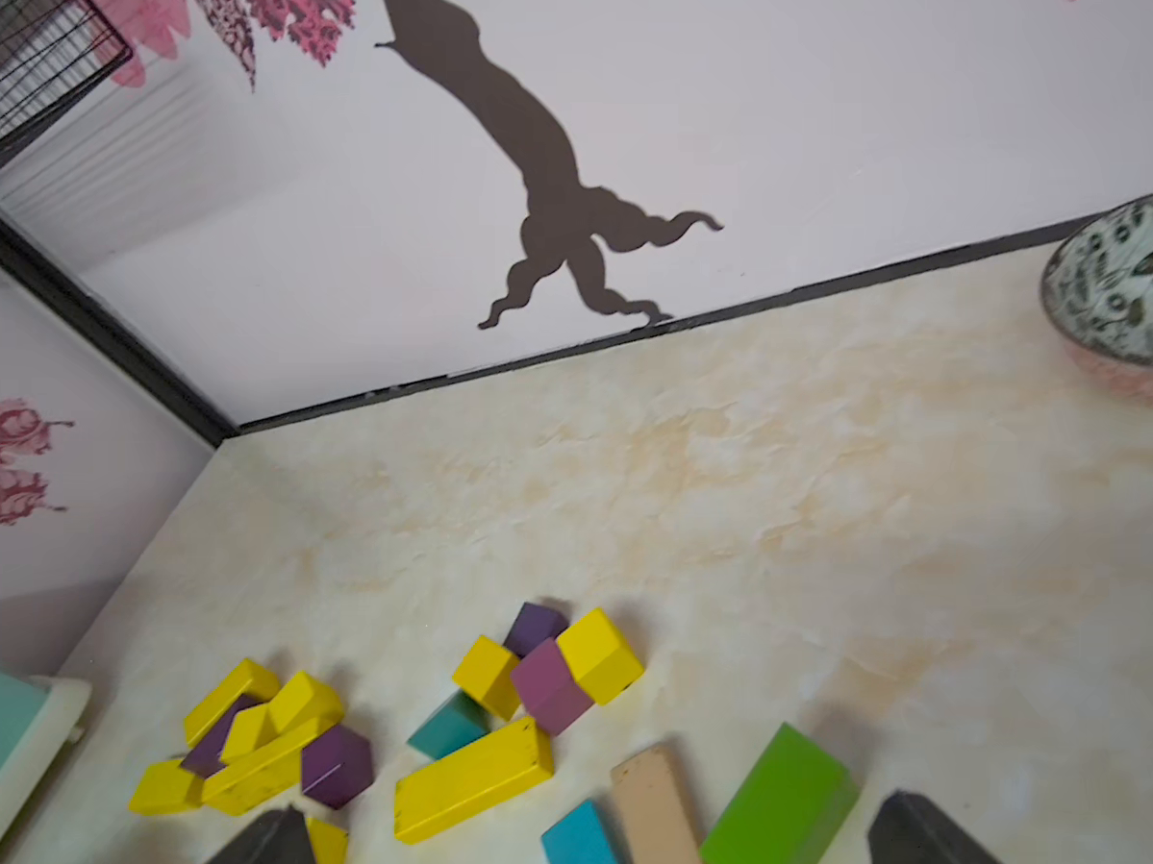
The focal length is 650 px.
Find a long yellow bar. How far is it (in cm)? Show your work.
Location: (473, 776)
Edge pixels: (394, 822), (549, 739)
Apparent size = sqrt((549 - 394)^2 + (822 - 739)^2) = 176 px
Actual size ≈ 9.5 cm
Distance = focal length * actual size / apparent size = 650 * 9.5 / 176 = 35.1 cm
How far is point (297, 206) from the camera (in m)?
0.588
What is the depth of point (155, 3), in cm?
48.6
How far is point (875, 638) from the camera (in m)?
0.307
